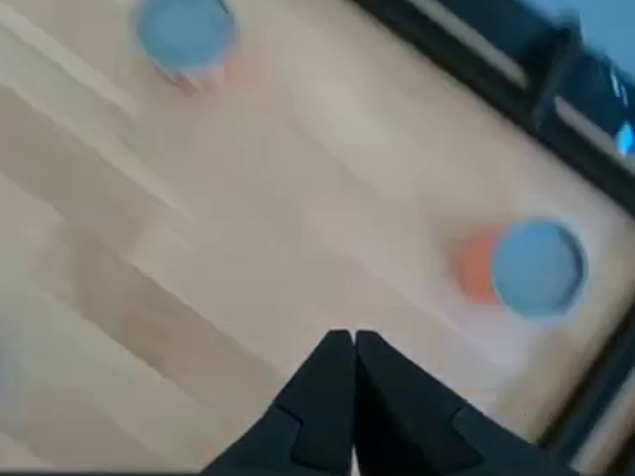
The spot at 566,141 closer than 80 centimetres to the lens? Yes.
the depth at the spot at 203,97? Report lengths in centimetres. 38.5
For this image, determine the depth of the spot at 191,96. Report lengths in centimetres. 38.5
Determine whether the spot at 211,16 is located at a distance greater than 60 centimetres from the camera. No.
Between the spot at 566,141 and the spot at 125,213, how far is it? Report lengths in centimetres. 30.6
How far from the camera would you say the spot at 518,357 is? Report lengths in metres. 0.398
